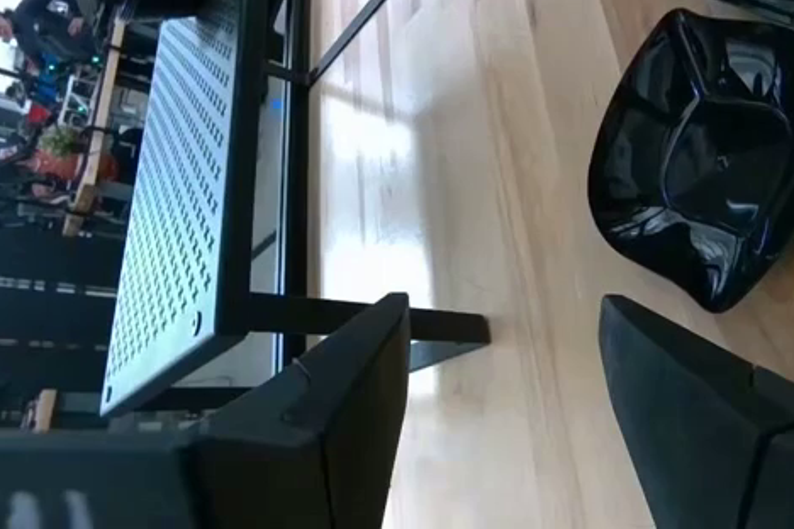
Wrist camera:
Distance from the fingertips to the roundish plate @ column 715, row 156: 4 inches.
